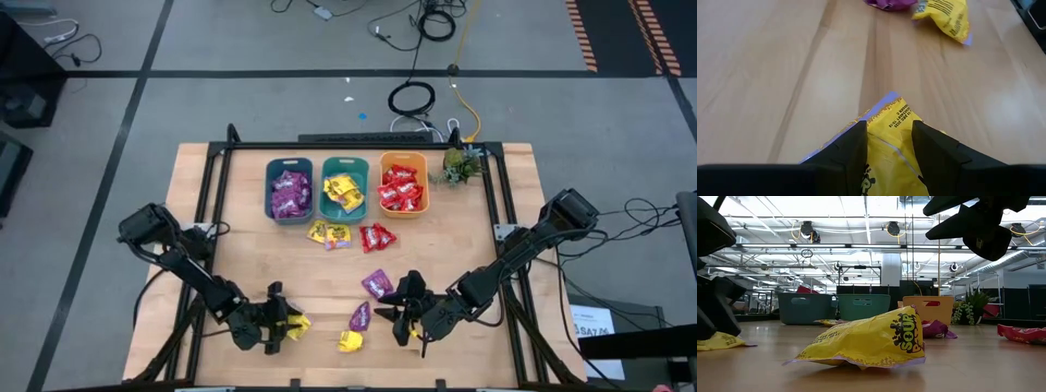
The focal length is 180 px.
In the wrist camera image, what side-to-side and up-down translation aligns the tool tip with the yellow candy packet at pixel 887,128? In the wrist camera view, aligning the jaws with the yellow candy packet at pixel 887,128 takes a move of 0.2 centimeters left and 0.5 centimeters up.
